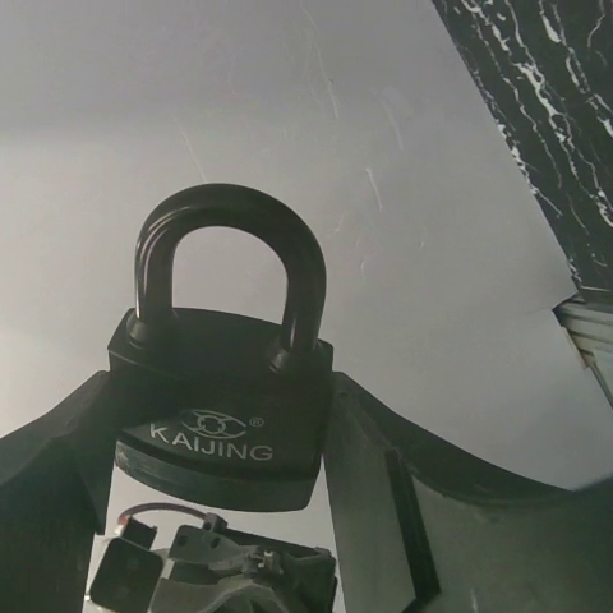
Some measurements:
To grasp the black padlock, the gripper must open about 5.5cm.
The picture puts the black padlock at a depth of 12.9cm.
